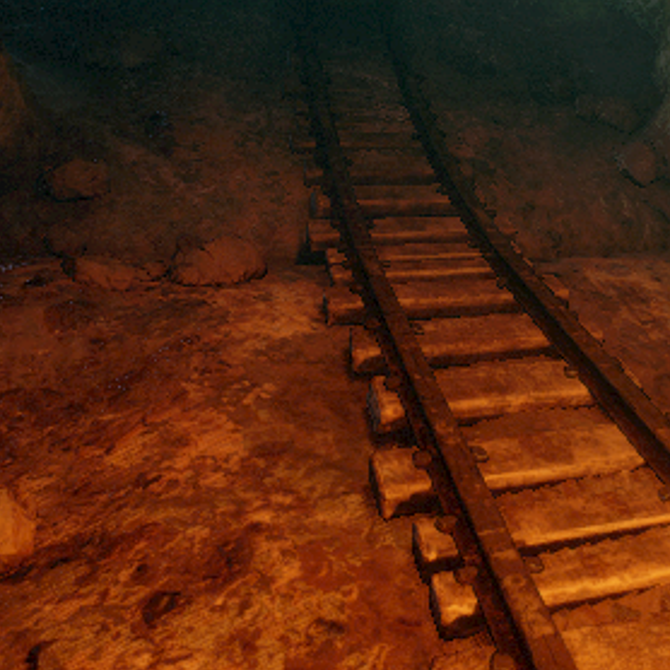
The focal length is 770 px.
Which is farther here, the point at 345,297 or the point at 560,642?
the point at 345,297

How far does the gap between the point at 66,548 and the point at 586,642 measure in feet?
4.61

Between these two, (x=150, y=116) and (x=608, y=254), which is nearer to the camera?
(x=608, y=254)

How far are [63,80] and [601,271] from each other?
12.6 ft

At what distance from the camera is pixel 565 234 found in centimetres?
473

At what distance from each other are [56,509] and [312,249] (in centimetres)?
200

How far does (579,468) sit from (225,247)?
214 cm

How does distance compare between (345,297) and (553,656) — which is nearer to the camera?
(553,656)

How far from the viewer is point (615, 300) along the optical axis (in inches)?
151

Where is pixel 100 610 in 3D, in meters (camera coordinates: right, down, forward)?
(-0.54, 0.63, 2.12)

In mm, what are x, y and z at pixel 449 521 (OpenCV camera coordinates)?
(335, 502, 2253)

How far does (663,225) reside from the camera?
483cm

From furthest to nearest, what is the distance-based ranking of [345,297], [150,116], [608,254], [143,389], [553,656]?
[150,116], [608,254], [345,297], [143,389], [553,656]

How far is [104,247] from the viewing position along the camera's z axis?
4340 mm

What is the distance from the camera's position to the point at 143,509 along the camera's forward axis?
2517 mm

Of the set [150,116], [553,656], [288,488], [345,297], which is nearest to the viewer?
[553,656]

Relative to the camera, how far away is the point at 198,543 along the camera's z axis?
2391 millimetres

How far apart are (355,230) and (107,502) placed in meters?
1.94

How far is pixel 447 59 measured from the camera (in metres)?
6.07

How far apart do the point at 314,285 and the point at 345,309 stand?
0.52 meters

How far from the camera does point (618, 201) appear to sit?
4.91m

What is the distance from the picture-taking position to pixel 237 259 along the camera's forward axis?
394 centimetres

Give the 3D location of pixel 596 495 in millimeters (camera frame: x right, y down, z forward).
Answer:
(813, 479, 2390)
